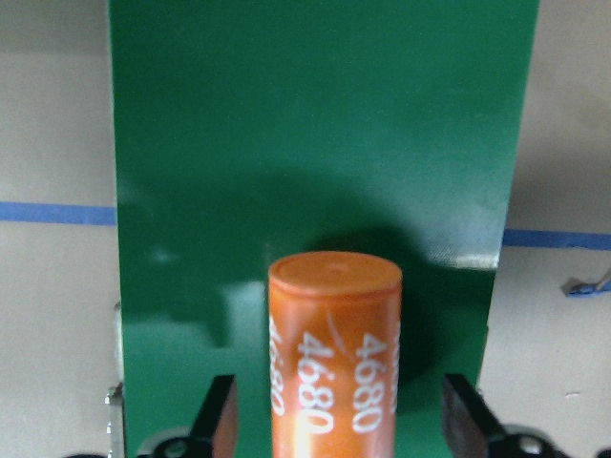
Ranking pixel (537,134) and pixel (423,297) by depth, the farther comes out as pixel (537,134).
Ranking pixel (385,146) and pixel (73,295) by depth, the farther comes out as pixel (73,295).
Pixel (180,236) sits 16.4 cm from the camera.
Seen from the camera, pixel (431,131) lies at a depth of 16.5 cm.
